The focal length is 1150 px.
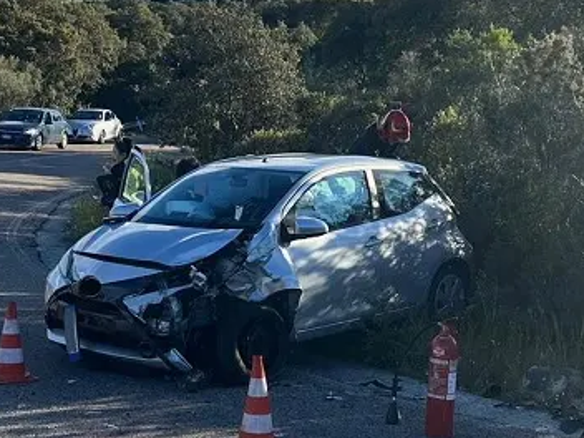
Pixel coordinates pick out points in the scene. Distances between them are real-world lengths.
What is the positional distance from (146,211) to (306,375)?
1861 millimetres

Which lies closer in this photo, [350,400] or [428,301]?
[350,400]

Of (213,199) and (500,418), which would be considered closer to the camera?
(500,418)

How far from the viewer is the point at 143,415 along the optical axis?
7266 millimetres

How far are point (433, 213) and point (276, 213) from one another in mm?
1959

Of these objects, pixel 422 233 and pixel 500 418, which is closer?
pixel 500 418

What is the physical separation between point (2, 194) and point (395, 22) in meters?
25.3

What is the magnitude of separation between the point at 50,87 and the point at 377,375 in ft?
166

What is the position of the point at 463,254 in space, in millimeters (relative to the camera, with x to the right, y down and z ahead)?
(1544, 321, 10295)

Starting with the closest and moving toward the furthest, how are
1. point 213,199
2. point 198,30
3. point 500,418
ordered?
point 500,418
point 213,199
point 198,30

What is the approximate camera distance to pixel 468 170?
11.7m

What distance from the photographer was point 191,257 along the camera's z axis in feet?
26.6

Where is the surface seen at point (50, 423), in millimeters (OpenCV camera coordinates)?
(-1459, 1240, 6967)

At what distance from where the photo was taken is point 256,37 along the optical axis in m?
21.0

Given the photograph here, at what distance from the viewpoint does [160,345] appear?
7856 mm

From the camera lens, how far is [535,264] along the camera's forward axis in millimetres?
10408

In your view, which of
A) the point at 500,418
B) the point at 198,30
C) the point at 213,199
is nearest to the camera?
the point at 500,418

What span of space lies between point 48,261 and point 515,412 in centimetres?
814

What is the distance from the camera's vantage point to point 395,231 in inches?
374

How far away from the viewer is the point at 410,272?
9649 millimetres

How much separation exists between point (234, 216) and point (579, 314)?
3.23 m

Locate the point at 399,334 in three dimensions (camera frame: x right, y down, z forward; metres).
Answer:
(0.87, 0.94, 9.32)

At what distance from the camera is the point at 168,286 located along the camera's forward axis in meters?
7.95
